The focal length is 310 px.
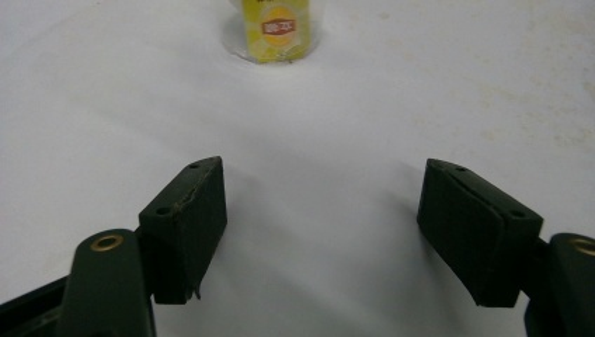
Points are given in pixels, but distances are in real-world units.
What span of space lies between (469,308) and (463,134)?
0.066 meters

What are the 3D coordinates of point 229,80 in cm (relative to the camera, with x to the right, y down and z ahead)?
(-3.0, -3.8, 13.4)

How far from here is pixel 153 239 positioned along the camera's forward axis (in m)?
0.062

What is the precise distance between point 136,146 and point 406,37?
0.133 m

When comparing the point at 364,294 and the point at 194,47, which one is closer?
the point at 364,294

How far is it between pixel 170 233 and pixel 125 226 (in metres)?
0.052

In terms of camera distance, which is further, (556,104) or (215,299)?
(556,104)

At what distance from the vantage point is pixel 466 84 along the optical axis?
13.5 centimetres

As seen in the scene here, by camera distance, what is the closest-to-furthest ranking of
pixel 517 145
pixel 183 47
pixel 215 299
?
pixel 215 299, pixel 517 145, pixel 183 47

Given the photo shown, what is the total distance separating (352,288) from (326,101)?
7.4 centimetres

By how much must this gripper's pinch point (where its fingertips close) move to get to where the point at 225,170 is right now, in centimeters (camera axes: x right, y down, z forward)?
(-3.5, -0.6, 0.1)

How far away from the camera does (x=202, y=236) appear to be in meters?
0.073

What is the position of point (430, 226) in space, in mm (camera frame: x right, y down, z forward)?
(38, 17, 87)

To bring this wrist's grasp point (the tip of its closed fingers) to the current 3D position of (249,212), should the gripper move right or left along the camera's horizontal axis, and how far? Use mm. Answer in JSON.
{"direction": "left", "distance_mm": 25}

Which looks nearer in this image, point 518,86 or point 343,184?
point 343,184

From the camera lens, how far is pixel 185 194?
0.069 m

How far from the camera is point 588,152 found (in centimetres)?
11.8

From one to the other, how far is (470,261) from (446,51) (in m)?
0.111

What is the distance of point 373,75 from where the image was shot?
0.137 metres

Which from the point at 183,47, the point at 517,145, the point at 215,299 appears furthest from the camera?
the point at 183,47

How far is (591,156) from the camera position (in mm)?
117

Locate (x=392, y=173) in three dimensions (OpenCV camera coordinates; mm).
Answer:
(35, 2, 113)

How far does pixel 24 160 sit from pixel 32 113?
0.078 feet

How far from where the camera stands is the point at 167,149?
0.117 metres

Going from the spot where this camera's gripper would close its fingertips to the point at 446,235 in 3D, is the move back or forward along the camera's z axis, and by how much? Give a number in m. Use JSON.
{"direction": "back", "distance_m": 0.033}

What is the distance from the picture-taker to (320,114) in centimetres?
12.6

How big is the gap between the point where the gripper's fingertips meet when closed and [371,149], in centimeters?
2.5
